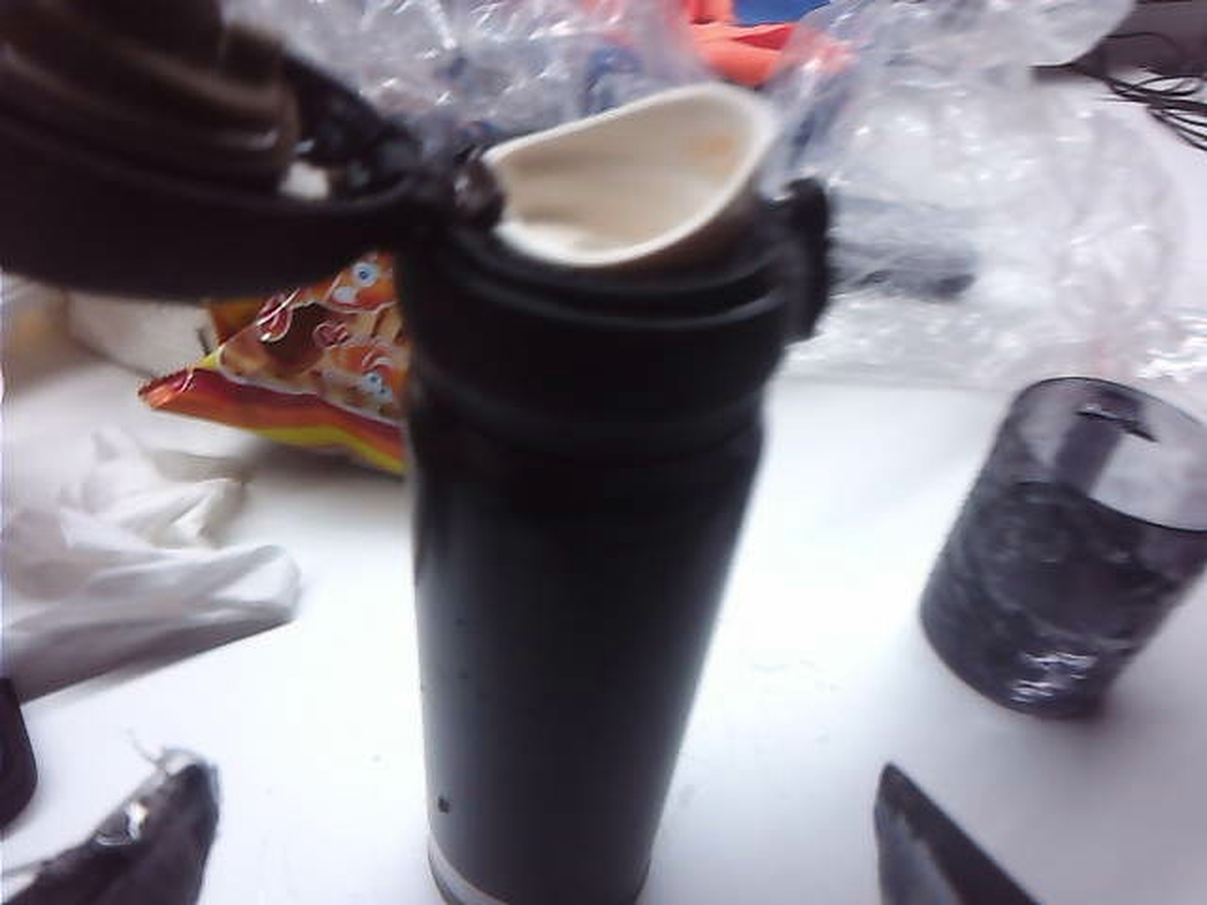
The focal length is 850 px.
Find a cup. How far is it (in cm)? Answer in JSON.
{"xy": [1075, 547], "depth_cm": 26.2}
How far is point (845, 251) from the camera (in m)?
0.505
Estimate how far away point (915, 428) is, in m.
0.434
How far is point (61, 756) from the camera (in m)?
0.256
